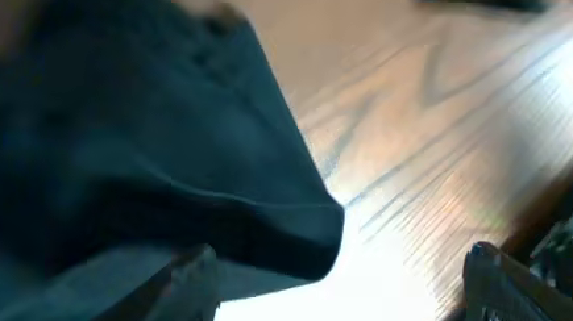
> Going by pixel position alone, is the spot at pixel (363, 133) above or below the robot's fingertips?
above
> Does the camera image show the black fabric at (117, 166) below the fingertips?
no
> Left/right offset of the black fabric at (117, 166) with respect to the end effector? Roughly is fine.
13cm to the left
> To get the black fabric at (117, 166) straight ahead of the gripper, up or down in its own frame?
down
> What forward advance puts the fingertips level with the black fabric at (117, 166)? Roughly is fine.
14cm
